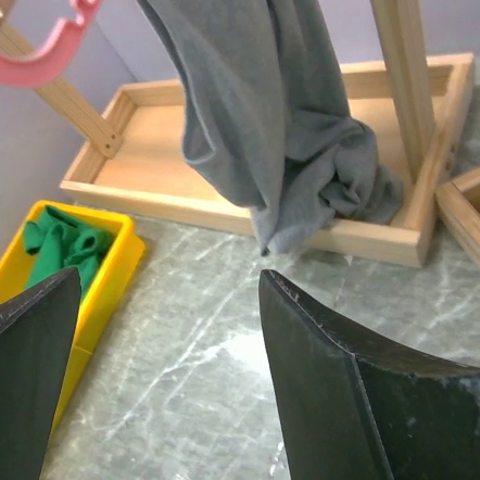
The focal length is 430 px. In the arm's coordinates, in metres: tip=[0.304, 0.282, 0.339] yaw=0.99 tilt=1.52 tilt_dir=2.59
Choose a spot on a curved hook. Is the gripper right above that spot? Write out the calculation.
Curved hook: at (37, 68)
Going straight down, the gripper lands at: (372, 436)
Offset right in the picture: about -0.071 m
Offset up in the picture: about 0.141 m
Picture right, in the arm's axes = (cos(yaw), sin(yaw)) = (cos(0.99), sin(0.99)) = (0.549, 0.836)
Picture up, in the arm's axes = (-sin(yaw), cos(yaw)) = (-0.836, 0.549)
Move = offset right * picture right + offset up * picture up = -0.071 * (0.549, 0.836) + 0.141 * (-0.836, 0.549) = (-0.157, 0.018) m
Goal = tip + move = (0.304, 0.282) + (-0.157, 0.018) = (0.147, 0.300) m
Distance to move = sqrt((-0.157)^2 + 0.018^2) = 0.158 m
Lined up (within 0.02 m)? 0.158 >= 0.02, so no
